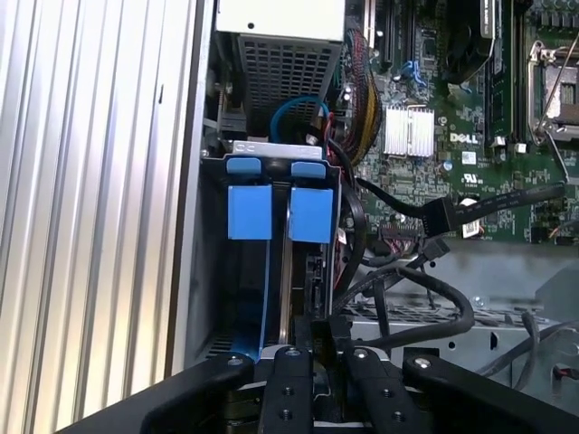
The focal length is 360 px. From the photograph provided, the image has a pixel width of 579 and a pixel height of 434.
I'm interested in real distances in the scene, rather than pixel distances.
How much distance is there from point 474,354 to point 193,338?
0.582 ft

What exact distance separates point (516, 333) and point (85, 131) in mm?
383

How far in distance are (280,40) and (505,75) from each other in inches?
9.23

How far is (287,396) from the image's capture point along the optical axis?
3.41 inches

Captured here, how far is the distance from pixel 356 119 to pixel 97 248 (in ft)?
0.814

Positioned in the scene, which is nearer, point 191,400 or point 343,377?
point 191,400

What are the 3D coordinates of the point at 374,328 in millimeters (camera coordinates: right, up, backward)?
(54, -69, -228)

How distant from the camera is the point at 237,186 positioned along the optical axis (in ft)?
0.567

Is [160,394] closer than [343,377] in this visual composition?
Yes

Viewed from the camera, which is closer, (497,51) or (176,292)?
(176,292)

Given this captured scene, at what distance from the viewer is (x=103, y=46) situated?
33.5 cm

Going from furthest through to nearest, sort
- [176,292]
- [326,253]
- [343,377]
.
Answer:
[326,253] → [176,292] → [343,377]

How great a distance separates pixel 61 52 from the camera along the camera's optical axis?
332 mm

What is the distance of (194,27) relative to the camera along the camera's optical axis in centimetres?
16.5

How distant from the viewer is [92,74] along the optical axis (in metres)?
0.332

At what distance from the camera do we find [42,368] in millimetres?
305

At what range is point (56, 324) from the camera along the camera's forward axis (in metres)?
0.308

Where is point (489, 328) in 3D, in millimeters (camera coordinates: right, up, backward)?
(131, -71, -232)

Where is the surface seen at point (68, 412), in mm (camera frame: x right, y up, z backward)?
(-190, -165, -303)

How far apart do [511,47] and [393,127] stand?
0.123 metres

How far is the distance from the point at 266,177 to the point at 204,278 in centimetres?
7.5

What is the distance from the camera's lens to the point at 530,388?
0.203m

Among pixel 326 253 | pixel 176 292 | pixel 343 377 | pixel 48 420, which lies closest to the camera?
pixel 343 377
